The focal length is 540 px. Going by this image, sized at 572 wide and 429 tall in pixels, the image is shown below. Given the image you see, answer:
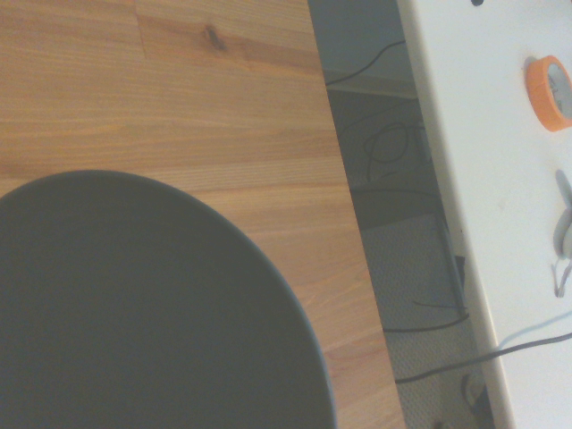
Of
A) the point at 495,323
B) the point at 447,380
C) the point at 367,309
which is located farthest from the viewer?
the point at 447,380

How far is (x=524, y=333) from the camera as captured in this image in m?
0.603

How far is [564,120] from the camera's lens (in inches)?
29.07

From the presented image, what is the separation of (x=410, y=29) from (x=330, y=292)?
32.3 centimetres

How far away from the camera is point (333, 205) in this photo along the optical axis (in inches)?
18.66

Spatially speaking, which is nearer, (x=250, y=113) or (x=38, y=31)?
(x=38, y=31)

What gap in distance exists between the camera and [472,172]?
23.89 inches

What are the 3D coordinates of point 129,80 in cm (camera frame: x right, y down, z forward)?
(-10.3, -9.4, 36.4)

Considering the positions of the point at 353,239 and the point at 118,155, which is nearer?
the point at 118,155

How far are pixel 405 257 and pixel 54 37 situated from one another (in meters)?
1.573

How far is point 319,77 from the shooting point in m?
0.496

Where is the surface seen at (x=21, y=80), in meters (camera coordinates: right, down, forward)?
(-0.152, -0.082, 0.317)

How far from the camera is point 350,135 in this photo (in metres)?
1.727

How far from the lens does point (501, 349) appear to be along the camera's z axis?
0.569 m

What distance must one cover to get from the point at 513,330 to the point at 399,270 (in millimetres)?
1174

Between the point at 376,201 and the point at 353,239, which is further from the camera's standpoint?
the point at 376,201

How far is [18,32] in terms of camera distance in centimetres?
32.1

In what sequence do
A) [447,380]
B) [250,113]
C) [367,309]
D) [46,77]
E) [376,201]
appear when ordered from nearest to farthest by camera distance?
[46,77] < [250,113] < [367,309] < [376,201] < [447,380]

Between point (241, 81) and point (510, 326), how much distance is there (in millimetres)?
392

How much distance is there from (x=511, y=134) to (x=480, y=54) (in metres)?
0.108

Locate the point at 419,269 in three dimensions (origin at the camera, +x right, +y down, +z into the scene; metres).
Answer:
(0.460, 0.164, 1.834)

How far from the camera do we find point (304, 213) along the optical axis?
448 millimetres

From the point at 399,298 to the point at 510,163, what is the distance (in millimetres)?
1101
